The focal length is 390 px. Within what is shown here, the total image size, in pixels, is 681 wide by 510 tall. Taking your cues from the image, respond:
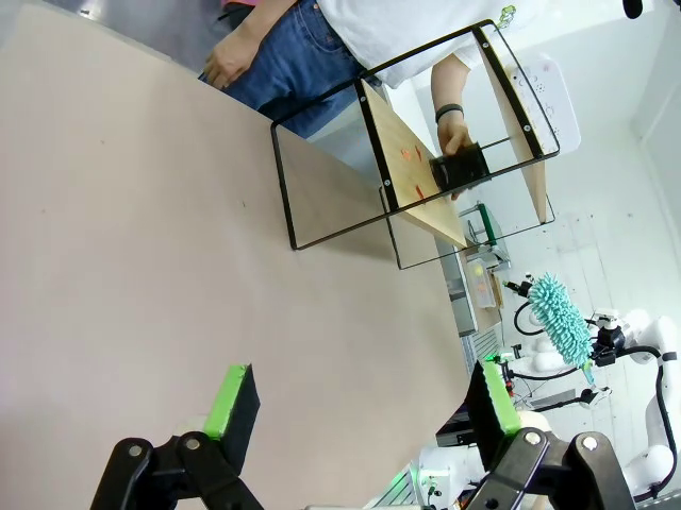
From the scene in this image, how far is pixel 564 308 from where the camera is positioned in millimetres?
808

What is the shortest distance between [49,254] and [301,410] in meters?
0.33

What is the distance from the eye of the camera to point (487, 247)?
6.897 ft

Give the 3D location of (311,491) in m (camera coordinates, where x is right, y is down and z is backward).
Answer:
(-0.035, 0.274, -0.401)

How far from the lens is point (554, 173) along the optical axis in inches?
126.20

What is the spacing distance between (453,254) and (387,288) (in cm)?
133.6

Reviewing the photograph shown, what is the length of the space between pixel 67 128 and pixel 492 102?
2633 mm

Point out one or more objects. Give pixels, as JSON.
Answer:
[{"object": "shelf", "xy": [404, 159]}]

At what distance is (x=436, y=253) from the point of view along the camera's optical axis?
1.18m

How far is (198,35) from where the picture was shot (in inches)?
72.99

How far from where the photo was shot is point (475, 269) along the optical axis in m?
2.13

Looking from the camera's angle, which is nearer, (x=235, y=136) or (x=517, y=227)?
(x=235, y=136)

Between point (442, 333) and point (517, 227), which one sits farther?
point (517, 227)

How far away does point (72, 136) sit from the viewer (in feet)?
0.89

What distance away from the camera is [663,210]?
2.62m

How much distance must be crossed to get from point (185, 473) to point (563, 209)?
12.402 ft

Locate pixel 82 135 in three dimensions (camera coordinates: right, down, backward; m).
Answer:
(-0.233, -0.113, -0.280)

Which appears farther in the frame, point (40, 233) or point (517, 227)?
point (517, 227)
